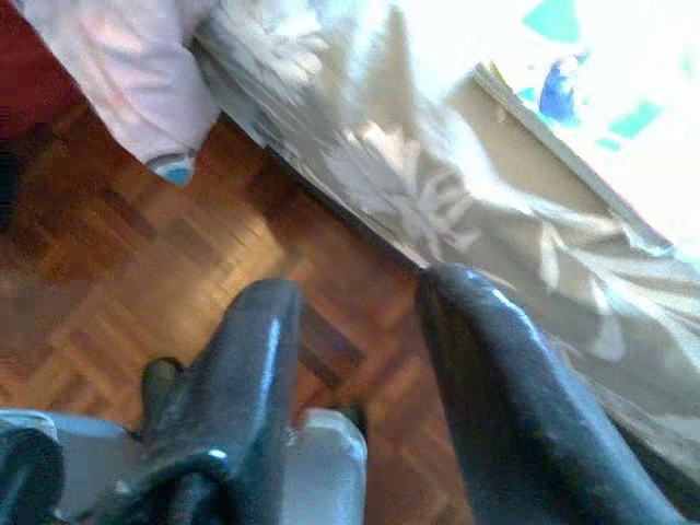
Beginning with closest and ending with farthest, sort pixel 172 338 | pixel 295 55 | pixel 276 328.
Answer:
pixel 276 328
pixel 295 55
pixel 172 338

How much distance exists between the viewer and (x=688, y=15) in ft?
0.86

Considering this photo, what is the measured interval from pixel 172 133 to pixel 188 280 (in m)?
0.34

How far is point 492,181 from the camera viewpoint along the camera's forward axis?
0.29 m

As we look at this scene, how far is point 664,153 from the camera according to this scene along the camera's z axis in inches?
10.08

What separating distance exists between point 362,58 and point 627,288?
0.762 feet

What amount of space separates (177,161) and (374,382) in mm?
439

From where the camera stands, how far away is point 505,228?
0.30 m

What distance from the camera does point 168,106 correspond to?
1.287 ft

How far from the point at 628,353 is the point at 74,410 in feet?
2.51

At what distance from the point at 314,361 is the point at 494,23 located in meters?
0.55

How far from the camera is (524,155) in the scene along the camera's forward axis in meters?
0.27

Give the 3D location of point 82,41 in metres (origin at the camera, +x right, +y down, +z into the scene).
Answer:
(-0.210, -0.172, 0.345)

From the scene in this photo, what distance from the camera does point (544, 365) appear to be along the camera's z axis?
61mm

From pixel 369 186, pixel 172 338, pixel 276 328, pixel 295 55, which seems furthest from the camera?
pixel 172 338

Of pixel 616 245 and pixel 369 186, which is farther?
pixel 369 186

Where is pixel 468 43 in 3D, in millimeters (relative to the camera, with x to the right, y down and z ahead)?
(73, -131, 264)

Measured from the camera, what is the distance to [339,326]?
2.283ft

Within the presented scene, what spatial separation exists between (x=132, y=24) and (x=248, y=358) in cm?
35.6

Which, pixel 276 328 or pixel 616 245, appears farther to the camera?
pixel 616 245

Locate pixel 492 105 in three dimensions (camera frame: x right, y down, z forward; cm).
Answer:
(9.0, -9.5, 27.1)

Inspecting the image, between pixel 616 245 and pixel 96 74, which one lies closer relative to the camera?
pixel 616 245

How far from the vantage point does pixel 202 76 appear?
0.41 metres
